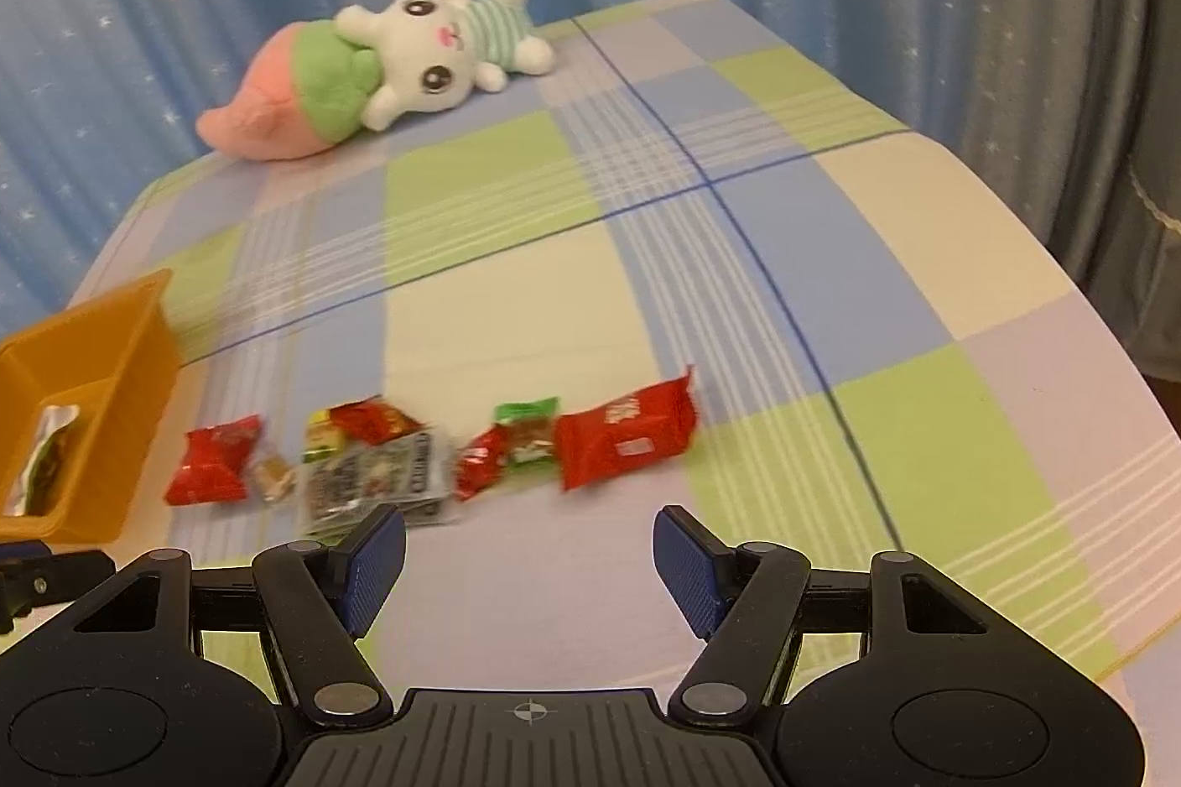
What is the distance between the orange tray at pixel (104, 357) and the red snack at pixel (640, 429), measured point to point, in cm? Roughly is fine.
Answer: 44 cm
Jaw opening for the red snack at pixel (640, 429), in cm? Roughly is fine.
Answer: 3 cm
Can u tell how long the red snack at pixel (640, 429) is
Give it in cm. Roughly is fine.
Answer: 6 cm
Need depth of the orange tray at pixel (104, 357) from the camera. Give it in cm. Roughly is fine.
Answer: 44 cm
